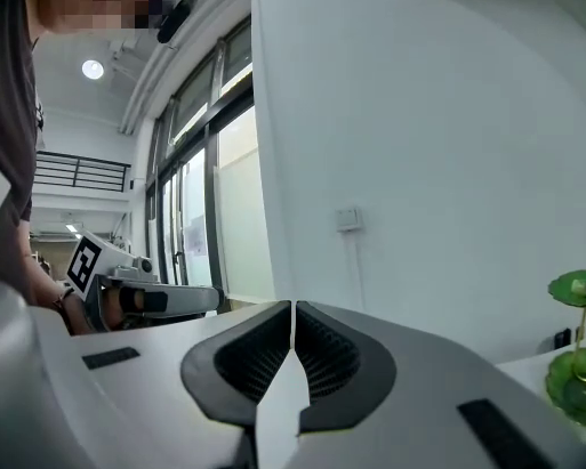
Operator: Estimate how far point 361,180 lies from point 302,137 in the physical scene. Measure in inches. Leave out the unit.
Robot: 13.3
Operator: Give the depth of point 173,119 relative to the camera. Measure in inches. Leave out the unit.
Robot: 106.4
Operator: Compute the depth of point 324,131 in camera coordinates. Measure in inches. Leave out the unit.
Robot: 25.1
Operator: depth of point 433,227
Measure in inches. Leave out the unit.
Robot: 18.0
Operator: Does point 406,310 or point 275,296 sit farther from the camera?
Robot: point 275,296
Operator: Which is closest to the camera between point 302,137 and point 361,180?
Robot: point 361,180
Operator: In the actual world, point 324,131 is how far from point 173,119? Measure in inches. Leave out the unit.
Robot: 152.9
